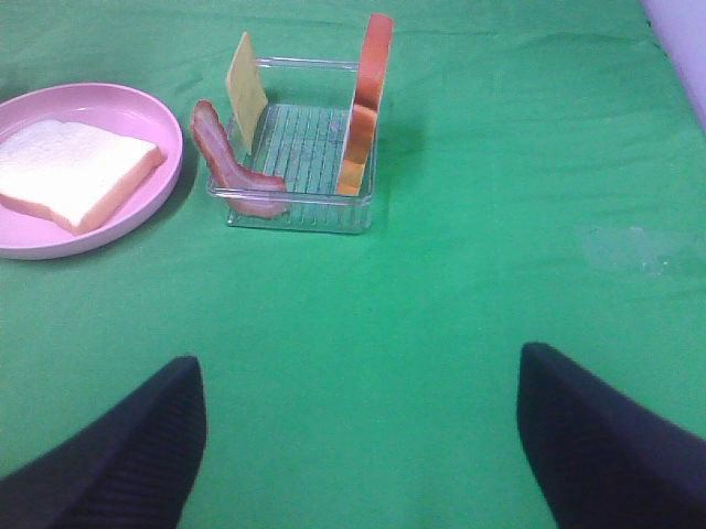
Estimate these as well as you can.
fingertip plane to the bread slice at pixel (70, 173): 0.362 meters
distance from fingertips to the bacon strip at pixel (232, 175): 0.360 meters
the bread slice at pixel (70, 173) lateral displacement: Left: 0.230 meters
